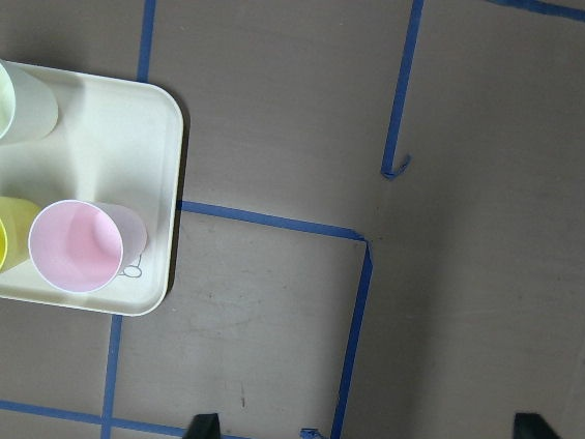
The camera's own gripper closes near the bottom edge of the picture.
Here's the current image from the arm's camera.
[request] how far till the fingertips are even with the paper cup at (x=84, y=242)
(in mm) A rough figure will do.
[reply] 299 mm.
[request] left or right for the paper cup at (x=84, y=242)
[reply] Left.
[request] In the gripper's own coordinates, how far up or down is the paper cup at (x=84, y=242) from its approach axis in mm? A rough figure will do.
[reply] Up 31 mm.
